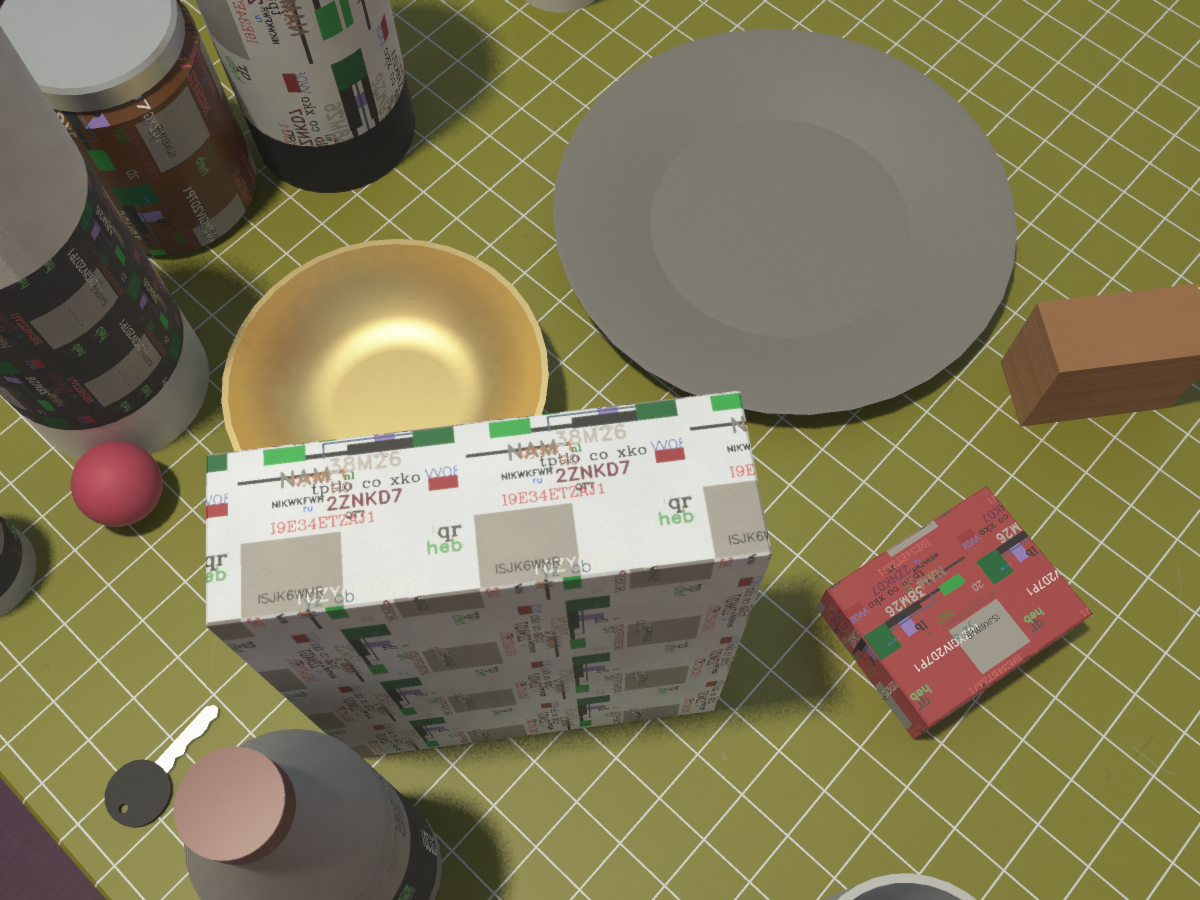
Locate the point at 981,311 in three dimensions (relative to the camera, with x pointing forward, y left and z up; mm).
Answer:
(601, -189, 69)

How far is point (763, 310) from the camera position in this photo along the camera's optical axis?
2.028 feet

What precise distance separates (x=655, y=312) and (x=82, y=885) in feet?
3.779

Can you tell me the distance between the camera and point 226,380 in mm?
568

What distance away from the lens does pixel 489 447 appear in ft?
1.176

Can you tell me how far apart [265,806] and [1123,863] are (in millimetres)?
371

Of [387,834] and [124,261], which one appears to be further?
[124,261]

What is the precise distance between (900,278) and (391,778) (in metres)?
0.351

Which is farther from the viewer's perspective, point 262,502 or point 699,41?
point 699,41

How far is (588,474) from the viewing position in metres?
0.355

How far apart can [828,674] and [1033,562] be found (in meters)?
0.103

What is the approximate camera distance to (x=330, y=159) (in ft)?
2.063

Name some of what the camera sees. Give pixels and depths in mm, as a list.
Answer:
- jar (141, 112): 542 mm
- plate (785, 221): 640 mm

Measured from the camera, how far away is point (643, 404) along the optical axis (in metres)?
0.364

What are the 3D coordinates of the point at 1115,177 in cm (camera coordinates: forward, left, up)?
(65.5, -27.8, 14.7)

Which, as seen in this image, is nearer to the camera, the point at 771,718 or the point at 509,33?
the point at 771,718

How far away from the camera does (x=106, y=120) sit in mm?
539

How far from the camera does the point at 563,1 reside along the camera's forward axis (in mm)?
696
